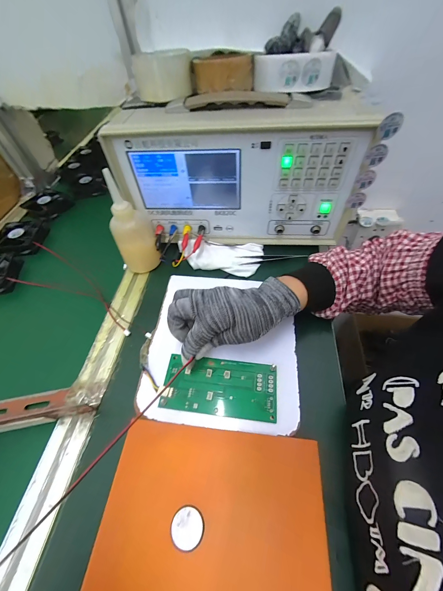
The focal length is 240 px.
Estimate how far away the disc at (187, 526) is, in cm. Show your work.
Edges: (187, 505), (187, 552)
Actual span across the view: about 4.2 cm
Span in the image = 552 - 505 = 47 px
Distance from the camera = focal length * actual span / span in the image = 240 * 4.2 / 47 = 21.4 cm
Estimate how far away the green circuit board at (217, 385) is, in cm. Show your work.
Edges: (164, 381), (276, 395)
Actual span across the view: about 13.6 cm
Span in the image = sqrt((276 - 164)^2 + (395 - 381)^2) = 113 px
Distance from the camera = focal length * actual span / span in the image = 240 * 13.6 / 113 = 28.9 cm
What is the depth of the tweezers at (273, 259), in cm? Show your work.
Edges: (243, 262), (307, 258)
Actual span across the view: about 11.2 cm
Span in the image = sqrt((307 - 243)^2 + (262 - 258)^2) = 64 px
Distance from the camera = focal length * actual span / span in the image = 240 * 11.2 / 64 = 42.0 cm
